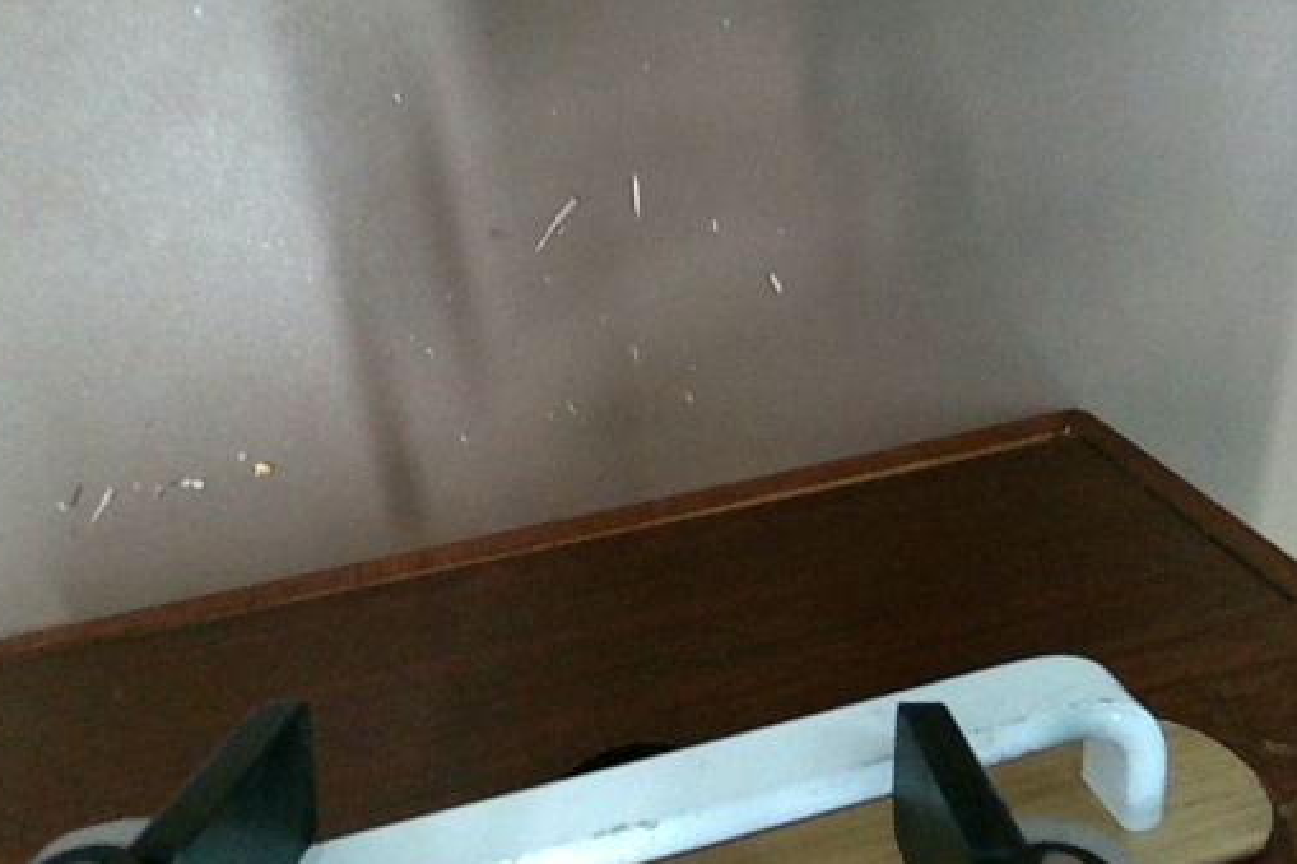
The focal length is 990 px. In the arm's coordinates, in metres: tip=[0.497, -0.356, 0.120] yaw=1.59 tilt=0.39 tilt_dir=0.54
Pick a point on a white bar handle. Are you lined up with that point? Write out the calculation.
White bar handle: pixel (707, 806)
Going straight down, the gripper lands at: (600, 744)
Gap right in the picture ≈ 0.014 m
Gap up in the picture ≈ 0.000 m
Picture right, in the arm's axes = (cos(yaw), sin(yaw)) = (cos(1.59), sin(1.59)) = (-0.019, 1.000)
Picture up, in the arm's axes = (-sin(yaw), cos(yaw)) = (-1.000, -0.019)
Move = gap right × picture right + gap up × picture up = 0.014 × (-0.019, 1.000) + 0.000 × (-1.000, -0.019) = (0.000, 0.014) m
Target = tip + move = (0.497, -0.356) + (0.000, 0.014) = (0.497, -0.342) m
Distance to move = √(0.000² + 0.014²) = 0.014 m
Lined up (within 0.02 m)? 0.014 < 0.02, so yes
